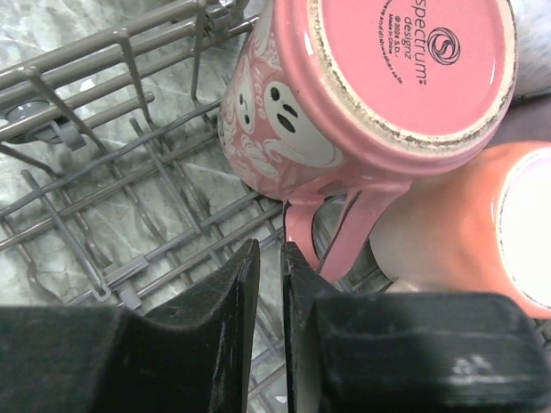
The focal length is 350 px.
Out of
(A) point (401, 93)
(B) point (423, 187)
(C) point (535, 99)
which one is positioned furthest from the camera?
(C) point (535, 99)

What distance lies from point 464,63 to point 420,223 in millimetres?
88

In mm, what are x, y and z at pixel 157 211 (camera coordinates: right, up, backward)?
(-68, -3, -201)

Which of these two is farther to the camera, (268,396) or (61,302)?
(268,396)

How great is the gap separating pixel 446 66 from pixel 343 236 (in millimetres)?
68

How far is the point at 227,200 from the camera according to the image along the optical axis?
8.34 inches

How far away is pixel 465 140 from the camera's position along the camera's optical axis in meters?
0.10

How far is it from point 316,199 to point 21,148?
158 millimetres

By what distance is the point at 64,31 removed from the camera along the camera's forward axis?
19.4 cm

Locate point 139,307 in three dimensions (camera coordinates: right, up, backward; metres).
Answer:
(-0.076, -0.056, -0.196)

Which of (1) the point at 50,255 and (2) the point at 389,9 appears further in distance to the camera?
(1) the point at 50,255

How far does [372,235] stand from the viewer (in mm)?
217

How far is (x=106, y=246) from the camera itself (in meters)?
0.19

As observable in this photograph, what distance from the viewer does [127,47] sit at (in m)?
0.12

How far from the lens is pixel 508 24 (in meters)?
0.11

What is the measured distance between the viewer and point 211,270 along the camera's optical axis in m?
0.20

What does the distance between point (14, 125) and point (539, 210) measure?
216 mm

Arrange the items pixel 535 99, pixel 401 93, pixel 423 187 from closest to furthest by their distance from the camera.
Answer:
pixel 401 93, pixel 423 187, pixel 535 99

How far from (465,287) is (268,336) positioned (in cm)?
11.4

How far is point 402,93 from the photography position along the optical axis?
9.9cm

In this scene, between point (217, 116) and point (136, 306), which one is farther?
point (217, 116)

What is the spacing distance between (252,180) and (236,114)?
0.140 feet

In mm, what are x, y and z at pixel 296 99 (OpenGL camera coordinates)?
(6, 30, -97)
